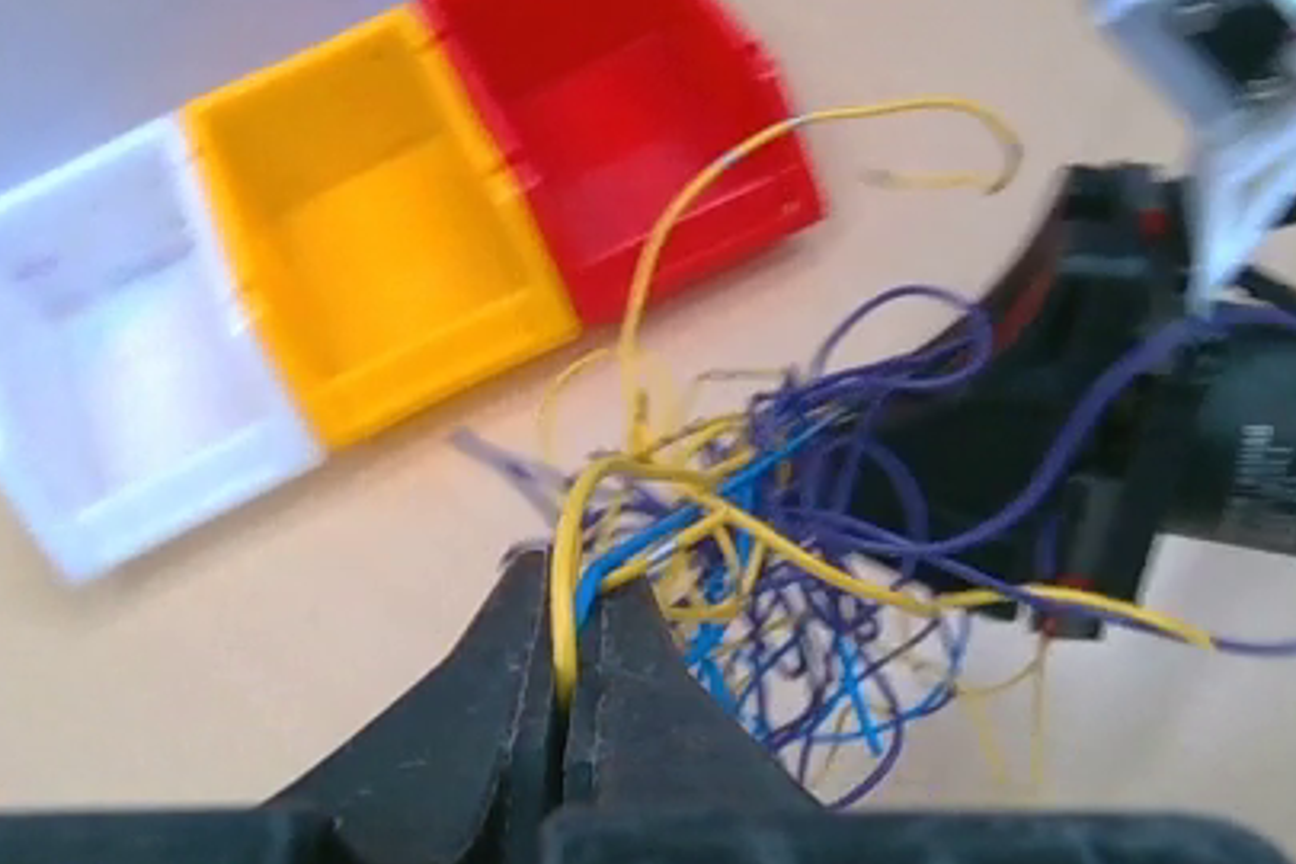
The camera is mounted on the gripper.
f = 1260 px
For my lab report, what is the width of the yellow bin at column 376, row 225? 119 millimetres.
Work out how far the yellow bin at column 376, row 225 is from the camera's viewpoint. 620 millimetres.
